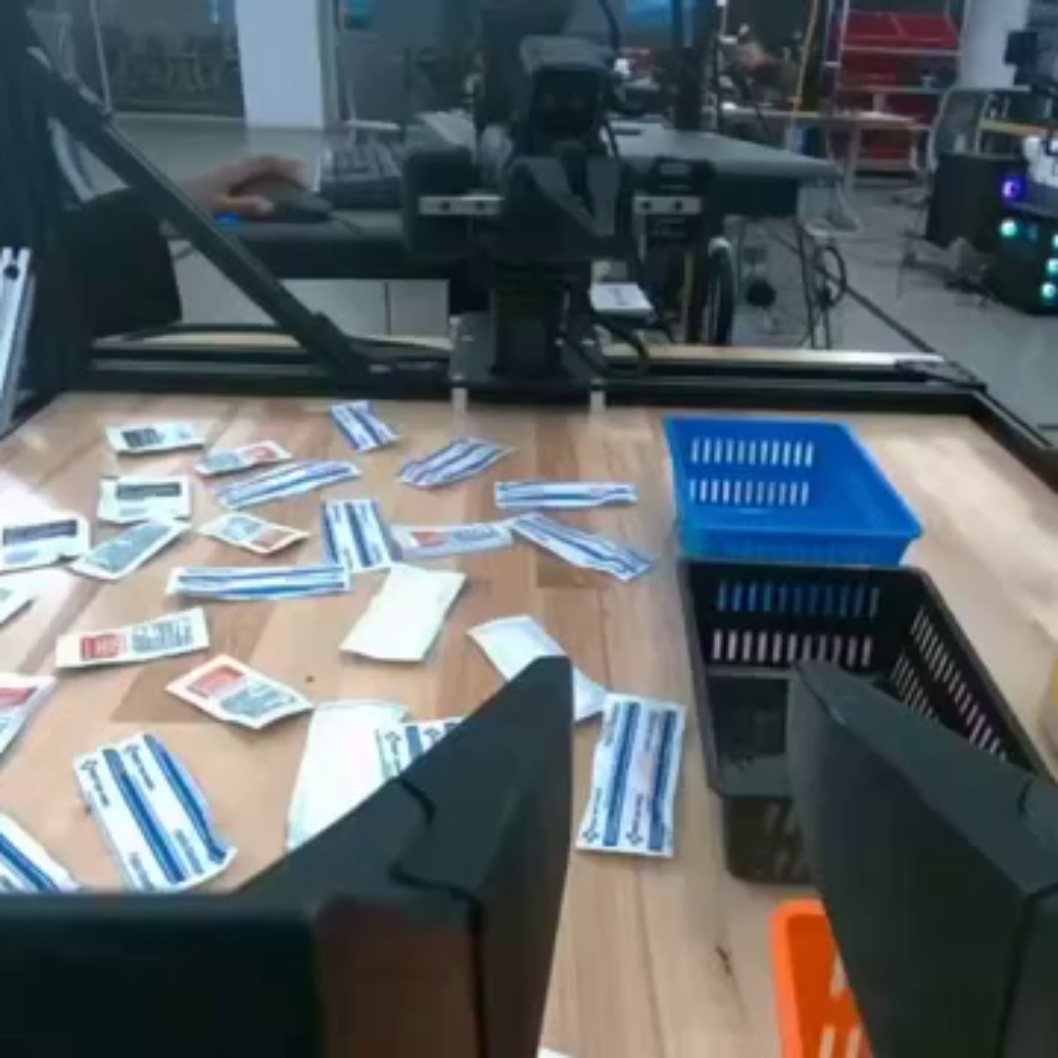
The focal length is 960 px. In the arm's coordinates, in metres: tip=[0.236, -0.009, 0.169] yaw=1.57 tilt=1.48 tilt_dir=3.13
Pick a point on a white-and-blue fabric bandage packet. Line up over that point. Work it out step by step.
White-and-blue fabric bandage packet: at (142, 794)
Where the gripper would land: below the picture
Offset right in the picture ≈ -0.164 m
Offset up in the picture ≈ 0.182 m
Picture right, in the arm's axes = (cos(yaw), sin(yaw)) = (cos(1.57), sin(1.57)) = (0.001, 1.000)
Picture up, in the arm's axes = (-sin(yaw), cos(yaw)) = (-1.000, 0.001)
Move = offset right × picture right + offset up × picture up = -0.164 × (0.001, 1.000) + 0.182 × (-1.000, 0.001) = (-0.182, -0.164) m
Goal = tip + move = (0.236, -0.009) + (-0.182, -0.164) = (0.054, -0.173) m
Length of the move = √((-0.182)² + (-0.164)²) = 0.245 m
Already lined up (within 0.02 m)? 0.245 ≥ 0.02, so no
